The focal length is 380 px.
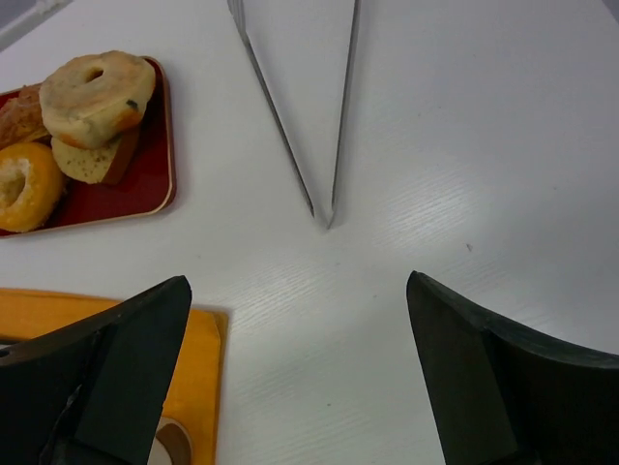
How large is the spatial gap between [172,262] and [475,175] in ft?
0.968

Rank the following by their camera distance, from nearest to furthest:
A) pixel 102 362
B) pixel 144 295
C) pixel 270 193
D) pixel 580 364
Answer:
pixel 580 364 → pixel 102 362 → pixel 144 295 → pixel 270 193

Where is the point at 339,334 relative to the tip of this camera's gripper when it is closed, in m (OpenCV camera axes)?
(0.031, 0.069, 0.190)

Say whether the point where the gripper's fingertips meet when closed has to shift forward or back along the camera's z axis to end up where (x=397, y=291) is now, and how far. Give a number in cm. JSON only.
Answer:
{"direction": "forward", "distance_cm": 18.3}

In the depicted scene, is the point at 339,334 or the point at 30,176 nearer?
the point at 339,334

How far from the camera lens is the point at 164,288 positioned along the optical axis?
128 mm

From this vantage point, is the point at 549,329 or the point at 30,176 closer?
the point at 549,329

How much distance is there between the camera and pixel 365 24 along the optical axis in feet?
1.188

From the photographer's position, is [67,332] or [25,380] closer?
[25,380]

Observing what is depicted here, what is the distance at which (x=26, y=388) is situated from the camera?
0.215ft

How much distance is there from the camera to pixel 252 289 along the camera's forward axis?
0.361 m

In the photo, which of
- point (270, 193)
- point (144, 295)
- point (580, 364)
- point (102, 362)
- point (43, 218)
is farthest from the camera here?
point (43, 218)

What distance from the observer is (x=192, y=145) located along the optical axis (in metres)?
0.389

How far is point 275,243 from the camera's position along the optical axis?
36.0cm

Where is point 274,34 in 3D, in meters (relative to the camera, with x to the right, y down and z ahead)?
(-0.037, -0.202, 0.382)

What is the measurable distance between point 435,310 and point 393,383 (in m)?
0.233

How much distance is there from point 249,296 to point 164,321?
0.238 metres

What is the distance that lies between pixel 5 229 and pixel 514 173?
50.1cm

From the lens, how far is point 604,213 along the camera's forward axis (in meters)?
0.303

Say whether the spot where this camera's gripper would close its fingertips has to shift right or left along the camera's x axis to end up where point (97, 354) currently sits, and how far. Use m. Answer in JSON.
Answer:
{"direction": "left", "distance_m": 0.044}

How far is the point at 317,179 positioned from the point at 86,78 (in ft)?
0.792

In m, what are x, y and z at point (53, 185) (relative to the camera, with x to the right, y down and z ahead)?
(-0.268, -0.052, 0.394)

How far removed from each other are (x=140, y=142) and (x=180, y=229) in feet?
0.334

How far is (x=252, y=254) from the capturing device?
0.364 m

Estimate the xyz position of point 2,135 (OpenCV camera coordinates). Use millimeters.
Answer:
(-331, -107, 405)

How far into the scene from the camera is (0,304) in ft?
1.363

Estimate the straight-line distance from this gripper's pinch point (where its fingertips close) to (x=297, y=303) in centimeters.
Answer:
20.6
